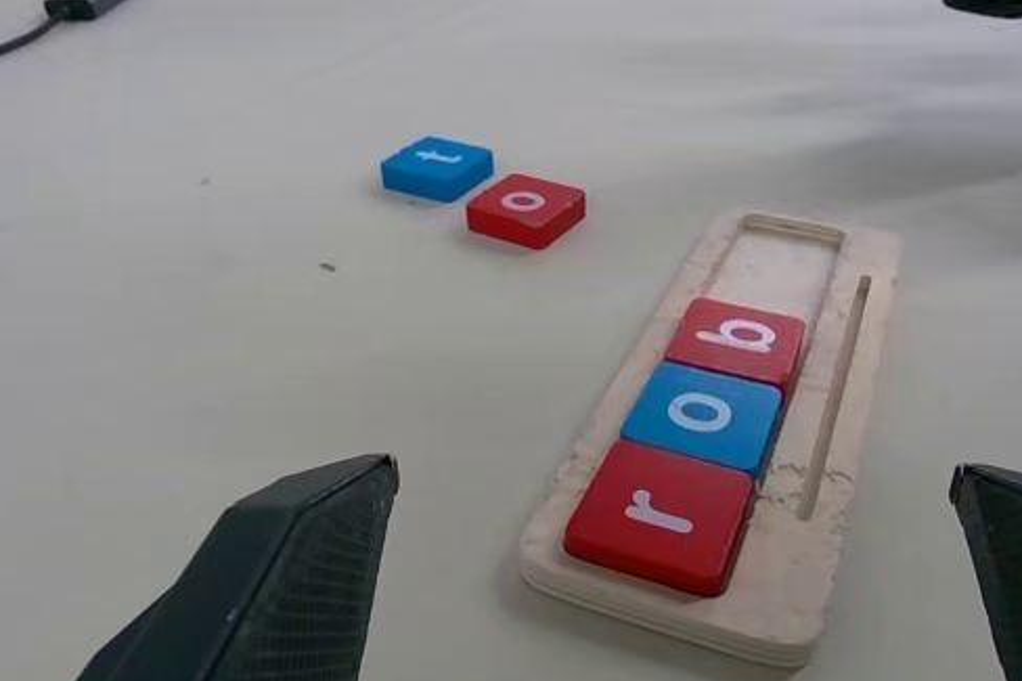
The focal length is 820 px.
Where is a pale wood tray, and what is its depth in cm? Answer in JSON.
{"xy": [826, 275], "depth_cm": 26.1}
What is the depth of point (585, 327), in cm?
24.7
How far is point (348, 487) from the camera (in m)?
0.09
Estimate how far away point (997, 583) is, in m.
0.10
